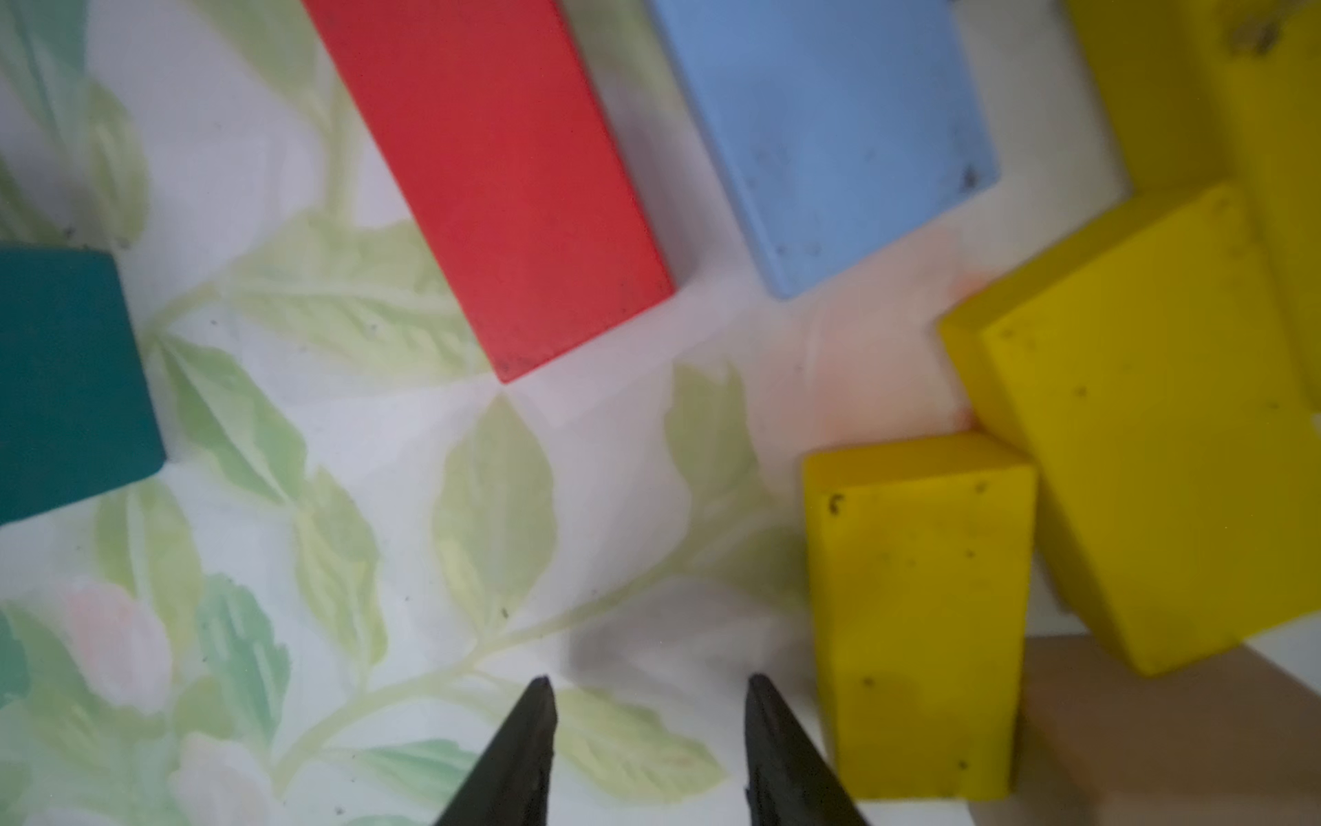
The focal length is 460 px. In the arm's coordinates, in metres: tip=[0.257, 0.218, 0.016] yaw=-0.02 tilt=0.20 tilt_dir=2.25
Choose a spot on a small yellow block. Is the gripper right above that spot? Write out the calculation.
Small yellow block: pixel (920, 614)
Spot straight below the gripper: (656, 661)
Error right in the picture ≈ 0.043 m
Error up in the picture ≈ 0.030 m
Picture right, in the arm's axes = (cos(yaw), sin(yaw)) = (cos(-0.02), sin(-0.02)) = (1.000, -0.020)
Picture up, in the arm's axes = (-sin(yaw), cos(yaw)) = (0.020, 1.000)
Move = error right × picture right + error up × picture up = 0.043 × (1.000, -0.020) + 0.030 × (0.020, 1.000) = (0.044, 0.029) m
Goal = tip + move = (0.257, 0.218) + (0.044, 0.029) = (0.301, 0.247) m
Distance to move = √(0.044² + 0.029²) = 0.053 m
Lined up (within 0.02 m)? 0.053 ≥ 0.02, so no
